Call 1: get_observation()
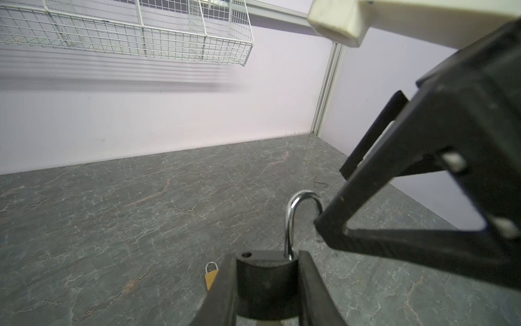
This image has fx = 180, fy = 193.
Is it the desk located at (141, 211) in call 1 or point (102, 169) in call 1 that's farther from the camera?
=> Point (102, 169) in call 1.
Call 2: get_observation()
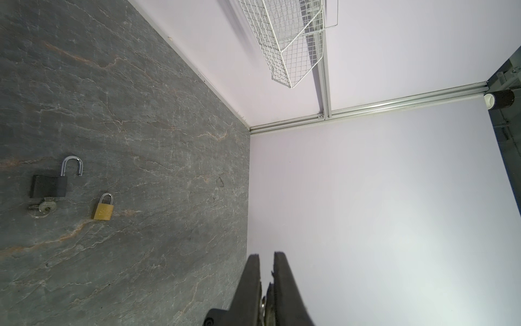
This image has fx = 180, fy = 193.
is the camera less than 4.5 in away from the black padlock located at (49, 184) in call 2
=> No.
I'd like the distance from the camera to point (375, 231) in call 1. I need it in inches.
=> Approximately 3.2 in.
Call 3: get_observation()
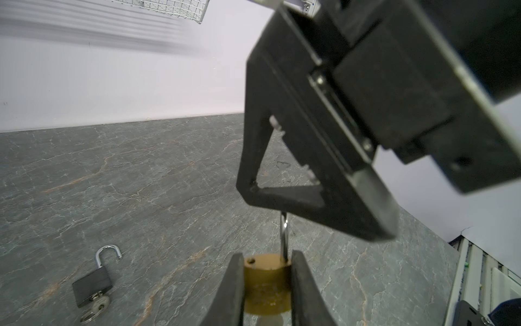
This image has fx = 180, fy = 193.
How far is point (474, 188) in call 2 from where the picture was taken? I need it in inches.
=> Approximately 24.6 in.
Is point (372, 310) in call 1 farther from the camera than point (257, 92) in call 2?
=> No.
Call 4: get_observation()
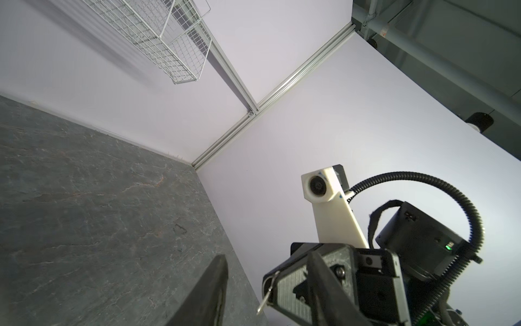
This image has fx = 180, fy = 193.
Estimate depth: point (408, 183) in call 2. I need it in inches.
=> Approximately 27.4 in.
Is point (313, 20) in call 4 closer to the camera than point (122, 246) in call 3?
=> No.
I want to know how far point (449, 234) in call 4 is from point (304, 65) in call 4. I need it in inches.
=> Approximately 32.1 in.
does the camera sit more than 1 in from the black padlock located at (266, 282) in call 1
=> Yes.
